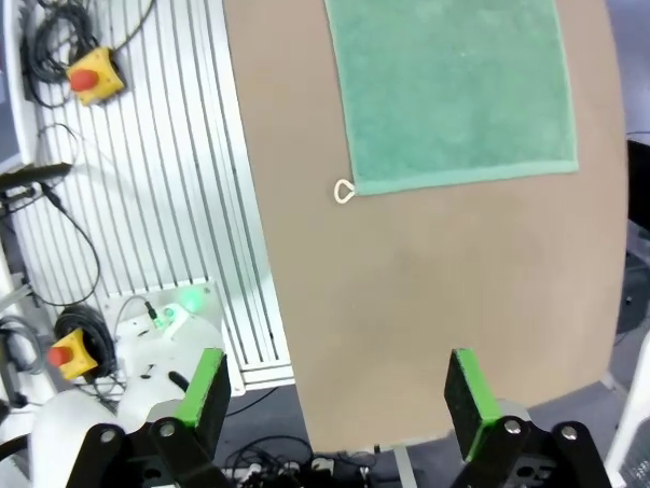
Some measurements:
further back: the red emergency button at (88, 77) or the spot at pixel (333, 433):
the spot at pixel (333, 433)
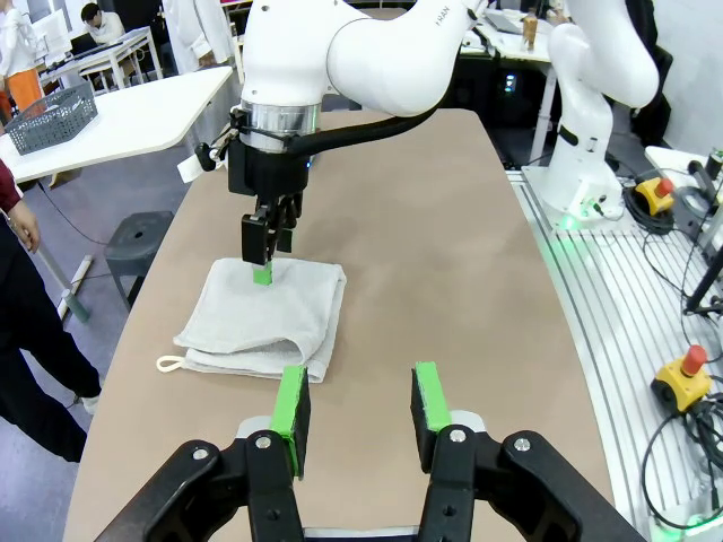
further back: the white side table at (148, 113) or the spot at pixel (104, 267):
the spot at pixel (104, 267)
